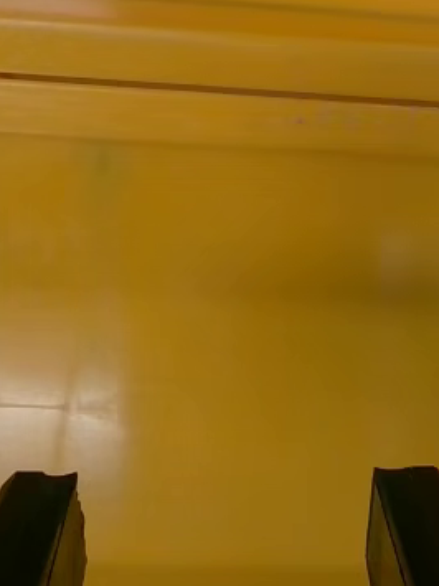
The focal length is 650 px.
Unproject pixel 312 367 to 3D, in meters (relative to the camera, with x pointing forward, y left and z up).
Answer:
(0.290, -0.041, -0.031)

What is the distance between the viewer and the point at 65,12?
0.690 ft

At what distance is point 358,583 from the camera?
1.144ft

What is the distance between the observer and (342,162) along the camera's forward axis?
246 millimetres

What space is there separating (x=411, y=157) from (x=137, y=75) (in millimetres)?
82

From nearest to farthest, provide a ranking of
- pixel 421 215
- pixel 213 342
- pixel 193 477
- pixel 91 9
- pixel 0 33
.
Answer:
pixel 0 33 < pixel 91 9 < pixel 421 215 < pixel 213 342 < pixel 193 477

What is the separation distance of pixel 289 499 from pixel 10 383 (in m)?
0.140

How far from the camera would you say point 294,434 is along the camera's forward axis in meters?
0.306

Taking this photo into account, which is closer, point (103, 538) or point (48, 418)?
point (48, 418)

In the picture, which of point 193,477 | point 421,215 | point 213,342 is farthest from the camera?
point 193,477

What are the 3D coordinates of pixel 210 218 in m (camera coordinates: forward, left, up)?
(0.256, 0.004, 0.030)

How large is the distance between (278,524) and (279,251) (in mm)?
143

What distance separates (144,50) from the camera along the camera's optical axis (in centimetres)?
16.5

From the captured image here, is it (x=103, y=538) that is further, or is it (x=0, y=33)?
(x=103, y=538)

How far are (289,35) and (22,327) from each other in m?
0.171

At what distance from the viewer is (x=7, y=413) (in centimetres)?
29.7

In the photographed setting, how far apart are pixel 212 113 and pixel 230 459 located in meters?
0.186

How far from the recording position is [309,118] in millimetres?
175

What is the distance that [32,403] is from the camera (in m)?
0.295

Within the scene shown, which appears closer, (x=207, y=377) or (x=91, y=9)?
(x=91, y=9)

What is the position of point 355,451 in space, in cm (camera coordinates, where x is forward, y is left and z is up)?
(31.2, -6.3, -7.2)

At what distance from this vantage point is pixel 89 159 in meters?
0.243

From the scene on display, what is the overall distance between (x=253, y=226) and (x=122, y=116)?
3.78 inches
